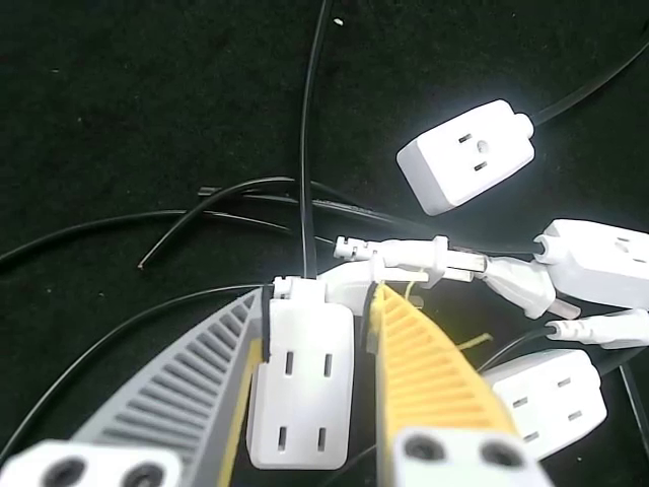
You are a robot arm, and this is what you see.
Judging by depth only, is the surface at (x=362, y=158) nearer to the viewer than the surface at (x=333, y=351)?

No.

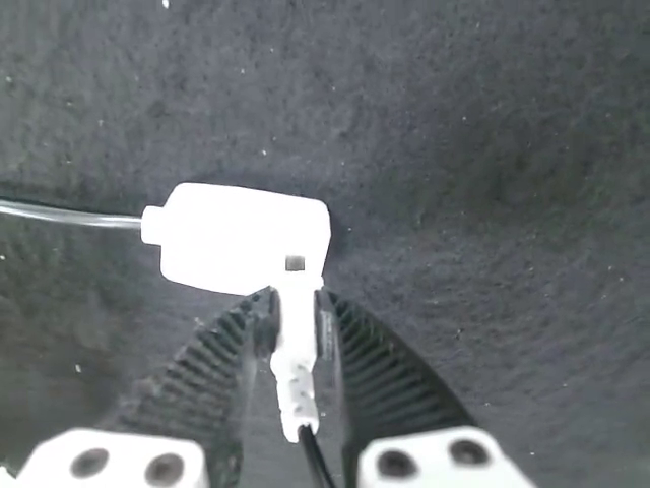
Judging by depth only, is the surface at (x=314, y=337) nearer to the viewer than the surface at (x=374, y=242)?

Yes.

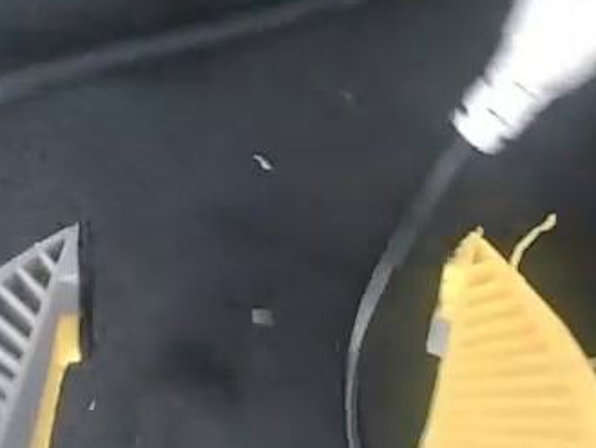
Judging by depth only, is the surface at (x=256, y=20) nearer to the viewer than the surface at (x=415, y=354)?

Yes.

